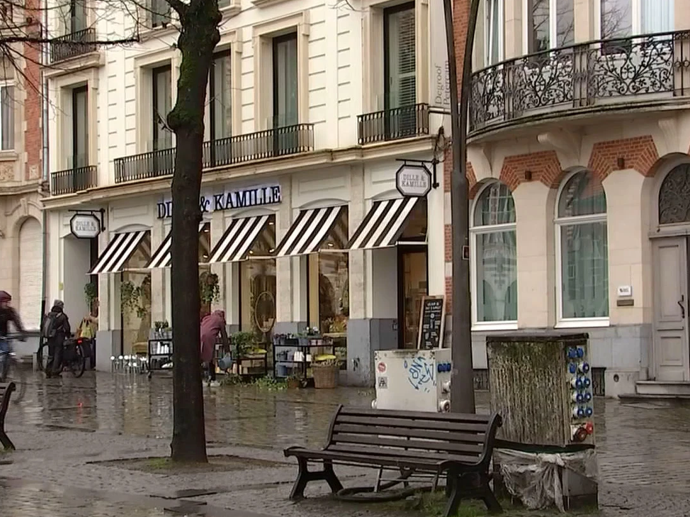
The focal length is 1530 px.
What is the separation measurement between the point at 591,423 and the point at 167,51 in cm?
2616

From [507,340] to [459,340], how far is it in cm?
678

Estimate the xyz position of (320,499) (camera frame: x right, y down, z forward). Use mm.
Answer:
(-202, 1956, 12430)

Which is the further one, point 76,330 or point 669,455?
point 76,330

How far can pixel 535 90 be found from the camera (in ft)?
81.9

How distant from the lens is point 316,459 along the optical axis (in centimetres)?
1201

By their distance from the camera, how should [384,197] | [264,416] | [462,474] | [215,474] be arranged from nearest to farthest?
1. [462,474]
2. [215,474]
3. [264,416]
4. [384,197]

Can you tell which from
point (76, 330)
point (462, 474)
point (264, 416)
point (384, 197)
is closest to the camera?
point (462, 474)

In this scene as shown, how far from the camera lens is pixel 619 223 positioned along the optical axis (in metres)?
24.9

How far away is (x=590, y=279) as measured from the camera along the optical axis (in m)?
25.9

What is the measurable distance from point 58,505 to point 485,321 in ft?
54.5

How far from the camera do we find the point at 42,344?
1505 inches

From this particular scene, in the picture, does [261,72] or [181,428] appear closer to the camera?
[181,428]

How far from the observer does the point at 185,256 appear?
599 inches

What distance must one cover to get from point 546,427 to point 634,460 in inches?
174

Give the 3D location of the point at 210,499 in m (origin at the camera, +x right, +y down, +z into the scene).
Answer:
(-1.11, 2.00, 12.68)

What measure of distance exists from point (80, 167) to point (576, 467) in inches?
1156

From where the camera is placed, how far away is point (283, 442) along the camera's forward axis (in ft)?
59.5

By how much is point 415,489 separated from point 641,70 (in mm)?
13017

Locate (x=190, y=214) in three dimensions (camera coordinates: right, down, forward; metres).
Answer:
(-1.54, -0.44, 15.30)

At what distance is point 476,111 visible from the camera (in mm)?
26714

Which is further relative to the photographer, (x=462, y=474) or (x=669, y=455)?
(x=669, y=455)

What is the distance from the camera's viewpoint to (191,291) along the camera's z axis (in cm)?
1524
